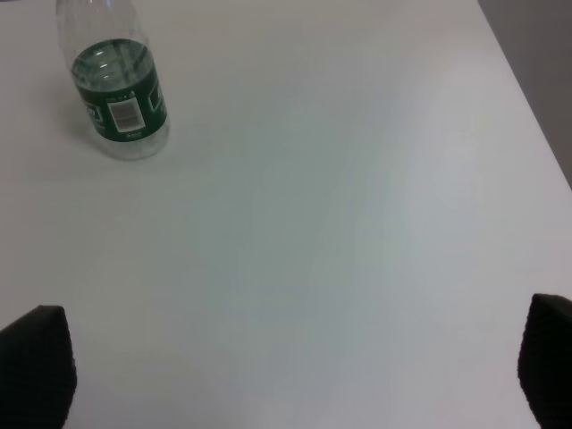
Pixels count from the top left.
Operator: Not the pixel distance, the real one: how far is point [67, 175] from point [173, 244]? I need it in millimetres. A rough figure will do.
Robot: 114
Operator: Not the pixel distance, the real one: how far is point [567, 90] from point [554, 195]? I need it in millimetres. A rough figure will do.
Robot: 441
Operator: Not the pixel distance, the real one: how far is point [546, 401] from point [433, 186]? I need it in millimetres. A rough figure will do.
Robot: 321
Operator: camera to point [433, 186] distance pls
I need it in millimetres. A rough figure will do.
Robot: 422
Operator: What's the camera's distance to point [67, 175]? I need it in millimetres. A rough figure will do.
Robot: 433
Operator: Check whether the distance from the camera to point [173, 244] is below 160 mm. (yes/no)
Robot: no
